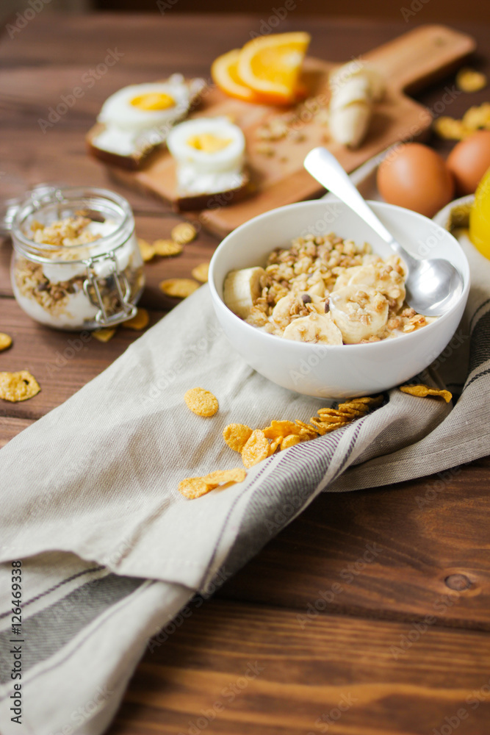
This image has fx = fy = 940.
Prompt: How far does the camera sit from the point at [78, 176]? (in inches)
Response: It's roughly 30.6 inches from the lens.

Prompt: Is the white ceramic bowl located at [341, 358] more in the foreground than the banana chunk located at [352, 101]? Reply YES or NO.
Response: YES

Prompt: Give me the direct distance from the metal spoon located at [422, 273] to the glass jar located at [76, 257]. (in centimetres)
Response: About 21.6 centimetres.

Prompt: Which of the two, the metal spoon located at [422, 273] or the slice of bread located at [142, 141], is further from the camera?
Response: The slice of bread is the more distant one.

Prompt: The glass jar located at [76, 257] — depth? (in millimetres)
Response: Looks like 597 millimetres.

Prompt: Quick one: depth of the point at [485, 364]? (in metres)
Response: About 0.546 metres.

